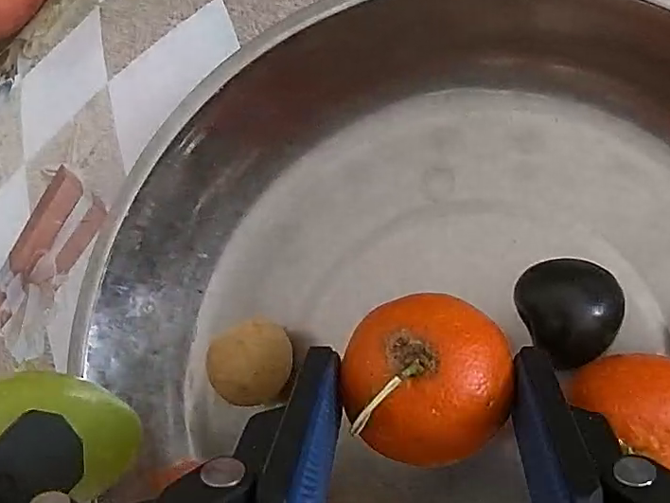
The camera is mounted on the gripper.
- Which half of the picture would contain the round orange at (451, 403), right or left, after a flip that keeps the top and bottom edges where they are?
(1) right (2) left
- 2
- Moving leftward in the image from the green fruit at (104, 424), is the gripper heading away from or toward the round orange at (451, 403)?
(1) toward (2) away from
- 2
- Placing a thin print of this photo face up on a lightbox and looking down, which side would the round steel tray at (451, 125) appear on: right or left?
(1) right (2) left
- 1
